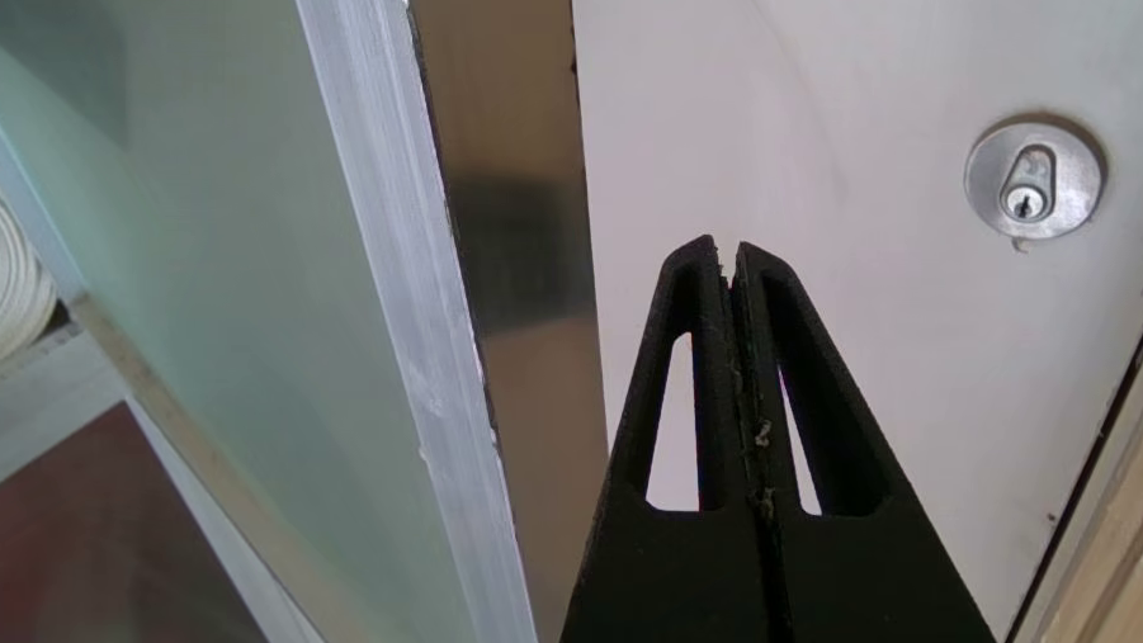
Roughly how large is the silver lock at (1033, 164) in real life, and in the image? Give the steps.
True size ≈ 4.5 cm
Opposite edges: (1033, 117), (1033, 239)
Apparent size = 239 - 117 = 122 px
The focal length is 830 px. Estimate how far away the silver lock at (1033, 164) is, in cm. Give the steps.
Depth = focal length · true size / apparent size = 830 · 4.5 / 122 = 30.6 cm
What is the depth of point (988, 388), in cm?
35.3
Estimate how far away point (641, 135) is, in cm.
39.0
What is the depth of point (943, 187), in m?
0.317
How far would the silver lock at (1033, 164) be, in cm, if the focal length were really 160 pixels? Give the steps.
Depth = focal length · true size / apparent size = 160 · 4.5 / 122 = 5.9 cm
